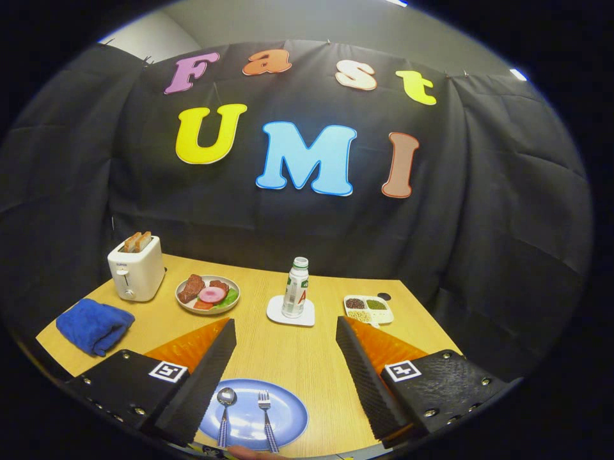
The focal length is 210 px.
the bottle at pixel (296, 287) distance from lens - 51.9 centimetres
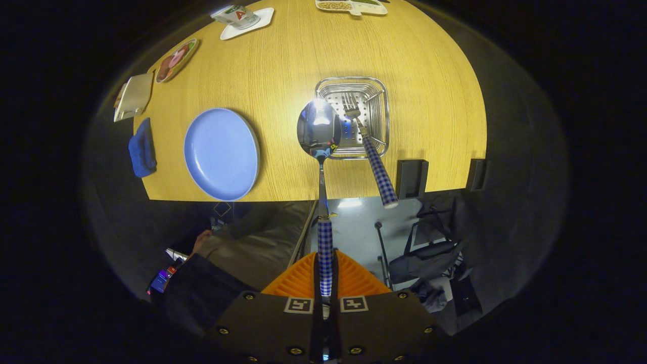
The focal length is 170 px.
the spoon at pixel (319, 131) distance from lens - 14.9 centimetres
